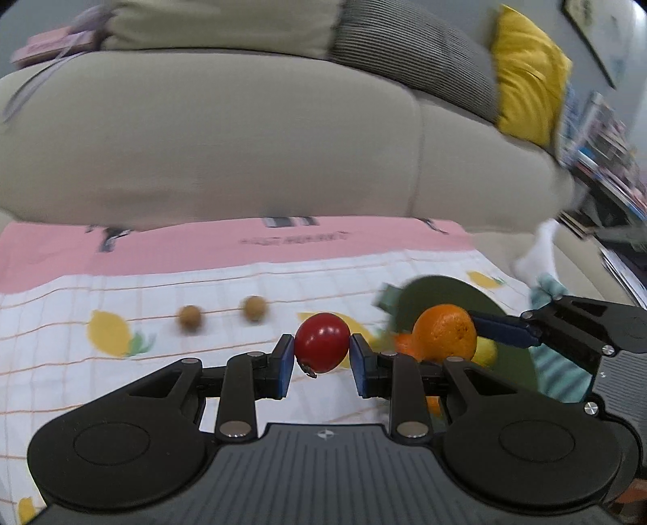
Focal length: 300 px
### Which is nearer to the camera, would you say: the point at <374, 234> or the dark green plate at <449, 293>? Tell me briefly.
The dark green plate at <449, 293>.

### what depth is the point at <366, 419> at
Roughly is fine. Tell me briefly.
About 26 centimeters from the camera.

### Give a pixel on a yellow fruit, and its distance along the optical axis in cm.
<484, 351>, 29 centimeters

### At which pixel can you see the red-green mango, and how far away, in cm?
I can't spot any red-green mango.

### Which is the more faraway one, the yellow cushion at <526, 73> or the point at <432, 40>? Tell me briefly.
The yellow cushion at <526, 73>.

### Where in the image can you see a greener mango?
I can't tell, because I don't see any greener mango.

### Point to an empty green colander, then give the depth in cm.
I can't see the empty green colander here.

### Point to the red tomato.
<322, 341>

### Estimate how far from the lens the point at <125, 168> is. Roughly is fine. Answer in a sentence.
It's roughly 36 centimeters from the lens.

